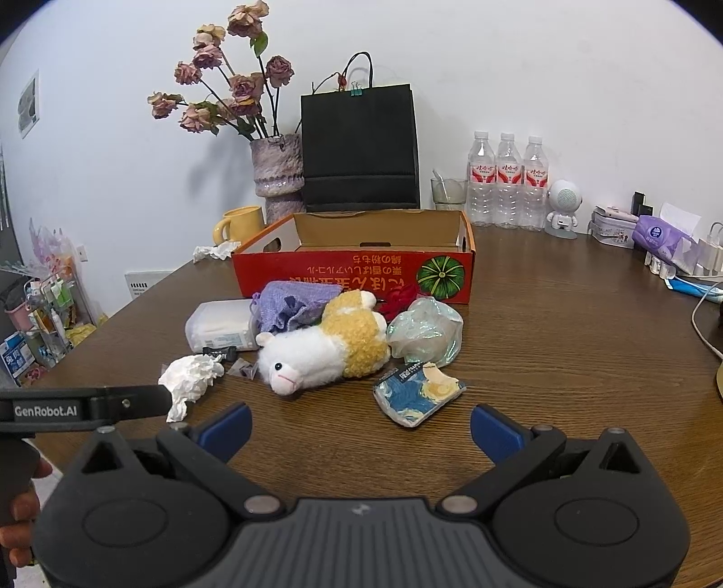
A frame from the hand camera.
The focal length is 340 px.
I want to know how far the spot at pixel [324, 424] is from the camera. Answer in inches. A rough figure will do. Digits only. 10
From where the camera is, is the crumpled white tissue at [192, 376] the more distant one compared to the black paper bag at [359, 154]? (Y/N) N
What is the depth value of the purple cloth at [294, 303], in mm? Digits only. 322
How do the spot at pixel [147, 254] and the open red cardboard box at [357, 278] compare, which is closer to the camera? open red cardboard box at [357, 278]
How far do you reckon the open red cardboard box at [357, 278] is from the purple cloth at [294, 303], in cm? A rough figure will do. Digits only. 13
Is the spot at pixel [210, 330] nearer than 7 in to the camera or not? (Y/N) N
